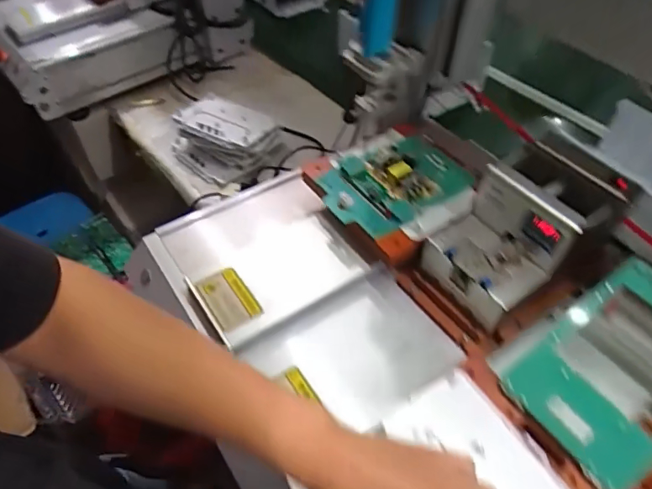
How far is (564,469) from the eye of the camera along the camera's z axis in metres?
0.421

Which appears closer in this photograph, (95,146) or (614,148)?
(614,148)

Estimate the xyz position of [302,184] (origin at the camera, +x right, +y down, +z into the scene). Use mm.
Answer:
(-33, -87, 697)

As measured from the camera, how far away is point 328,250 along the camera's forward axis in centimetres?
65.2

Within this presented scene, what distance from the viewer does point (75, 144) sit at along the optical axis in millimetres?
1277

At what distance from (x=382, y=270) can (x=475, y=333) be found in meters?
0.139

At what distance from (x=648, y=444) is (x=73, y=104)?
1.132 meters

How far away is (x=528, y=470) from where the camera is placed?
414 millimetres

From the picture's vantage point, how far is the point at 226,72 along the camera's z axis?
1324mm

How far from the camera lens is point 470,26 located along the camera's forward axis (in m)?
0.495

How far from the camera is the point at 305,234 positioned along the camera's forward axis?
0.683 m

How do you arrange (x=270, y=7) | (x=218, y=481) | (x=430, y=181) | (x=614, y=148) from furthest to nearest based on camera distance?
(x=270, y=7), (x=218, y=481), (x=614, y=148), (x=430, y=181)

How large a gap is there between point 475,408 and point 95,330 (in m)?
0.329

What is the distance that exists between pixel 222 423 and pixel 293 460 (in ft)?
0.198

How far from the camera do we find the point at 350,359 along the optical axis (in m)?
0.588

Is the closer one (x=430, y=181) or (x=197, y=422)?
(x=197, y=422)

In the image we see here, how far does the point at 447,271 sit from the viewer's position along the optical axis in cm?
56.7

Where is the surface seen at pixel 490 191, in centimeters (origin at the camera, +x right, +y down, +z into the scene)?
(19.5, -6.3, 57.5)

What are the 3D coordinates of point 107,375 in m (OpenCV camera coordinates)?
(-0.161, 0.097, 0.355)

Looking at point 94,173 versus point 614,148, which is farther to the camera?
point 94,173

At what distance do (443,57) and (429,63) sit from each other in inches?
0.60

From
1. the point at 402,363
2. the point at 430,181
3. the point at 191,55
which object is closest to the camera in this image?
the point at 402,363

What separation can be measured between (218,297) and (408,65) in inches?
13.79
